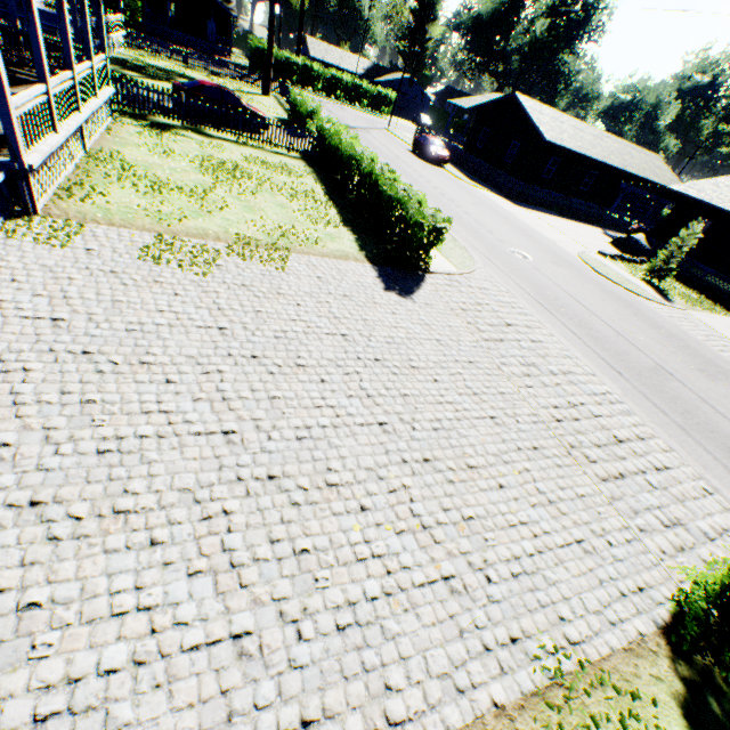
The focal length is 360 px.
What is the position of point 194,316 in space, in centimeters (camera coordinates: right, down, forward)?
(-328, -93, 701)

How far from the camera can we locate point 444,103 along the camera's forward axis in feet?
242

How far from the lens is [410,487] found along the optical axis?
18.0 ft

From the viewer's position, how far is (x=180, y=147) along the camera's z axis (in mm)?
14617

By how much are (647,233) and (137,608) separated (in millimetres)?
41230

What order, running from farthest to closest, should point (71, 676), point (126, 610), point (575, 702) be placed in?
point (575, 702) > point (126, 610) > point (71, 676)

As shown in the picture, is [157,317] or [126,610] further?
[157,317]

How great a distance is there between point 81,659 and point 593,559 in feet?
20.8

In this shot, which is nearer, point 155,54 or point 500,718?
point 500,718

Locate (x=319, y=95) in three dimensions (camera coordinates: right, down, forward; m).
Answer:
(-6.03, -36.12, 48.88)

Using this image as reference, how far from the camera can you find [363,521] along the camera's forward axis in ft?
15.9

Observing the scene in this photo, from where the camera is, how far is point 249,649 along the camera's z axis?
11.5 ft

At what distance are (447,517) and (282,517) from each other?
7.76 feet

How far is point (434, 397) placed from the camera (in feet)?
24.0

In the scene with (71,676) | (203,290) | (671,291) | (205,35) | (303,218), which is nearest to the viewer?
(71,676)

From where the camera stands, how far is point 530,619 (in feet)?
14.9

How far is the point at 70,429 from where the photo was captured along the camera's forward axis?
15.2 ft

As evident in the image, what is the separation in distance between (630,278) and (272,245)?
19943 millimetres

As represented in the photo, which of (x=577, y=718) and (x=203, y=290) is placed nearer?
(x=577, y=718)

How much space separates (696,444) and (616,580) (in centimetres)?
578

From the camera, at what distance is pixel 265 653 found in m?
3.54

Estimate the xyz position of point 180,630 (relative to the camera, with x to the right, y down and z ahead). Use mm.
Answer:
(-1756, 2527, 3479)

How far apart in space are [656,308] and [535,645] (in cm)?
1859
